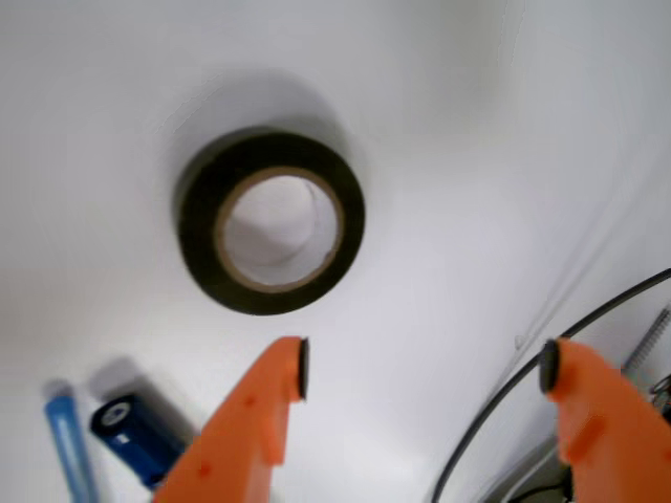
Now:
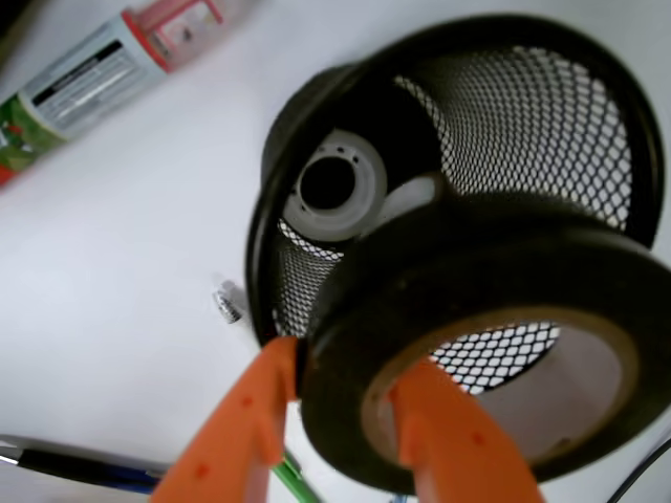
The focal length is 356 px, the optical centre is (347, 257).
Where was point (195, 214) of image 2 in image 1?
out of view
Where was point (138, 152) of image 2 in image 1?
out of view
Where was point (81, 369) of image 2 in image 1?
out of view
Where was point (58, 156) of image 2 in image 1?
out of view
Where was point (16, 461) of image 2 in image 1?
out of view
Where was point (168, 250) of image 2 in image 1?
out of view
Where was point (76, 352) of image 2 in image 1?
out of view
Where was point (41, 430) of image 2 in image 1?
out of view
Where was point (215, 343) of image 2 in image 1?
out of view
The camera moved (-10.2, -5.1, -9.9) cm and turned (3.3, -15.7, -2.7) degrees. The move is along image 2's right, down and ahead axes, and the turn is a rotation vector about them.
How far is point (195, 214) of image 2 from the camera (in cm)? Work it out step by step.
In image 1: out of view, so can't triangulate
Depth by eye ~ 15.7 cm
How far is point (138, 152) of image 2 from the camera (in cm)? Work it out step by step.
In image 1: out of view, so can't triangulate
Depth by eye ~ 14.3 cm
